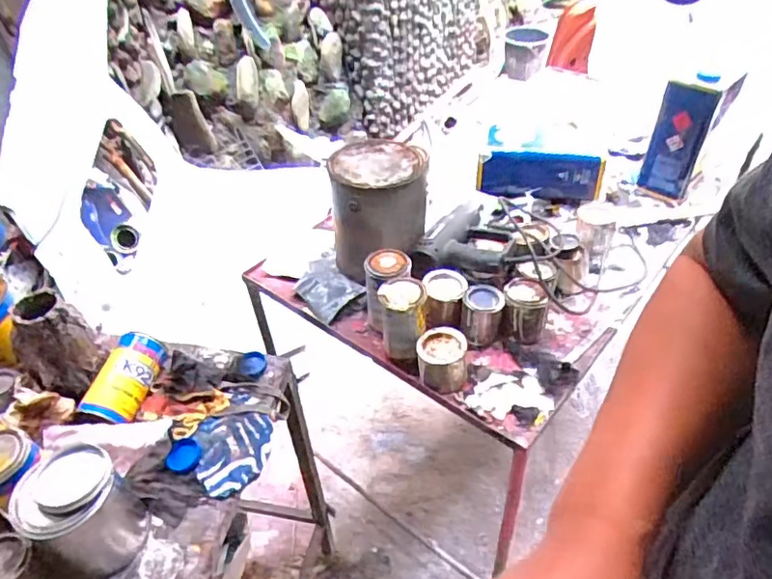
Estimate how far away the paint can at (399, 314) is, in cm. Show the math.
Edges: (399, 278), (410, 360)
Actual size ≈ 12.8 cm
Apparent size = √((410 − 399)² + (360 − 278)²) = 83 px
Focal length ≈ 570 px
Distance from the camera = focal length × actual size / apparent size = 570 × 12.8 / 83 = 87.9 cm
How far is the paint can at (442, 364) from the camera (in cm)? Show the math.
Edges: (442, 326), (442, 394)
Actual size ≈ 10.2 cm
Apparent size = 394 − 326 = 68 px
Distance from the camera = focal length × actual size / apparent size = 570 × 10.2 / 68 = 85.5 cm
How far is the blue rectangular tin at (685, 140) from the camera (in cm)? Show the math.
Edges: (696, 85), (659, 195)
Actual size ≈ 23.3 cm
Apparent size = √((696 − 659)² + (195 − 85)²) = 116 px
Distance from the camera = focal length × actual size / apparent size = 570 × 23.3 / 116 = 114.5 cm
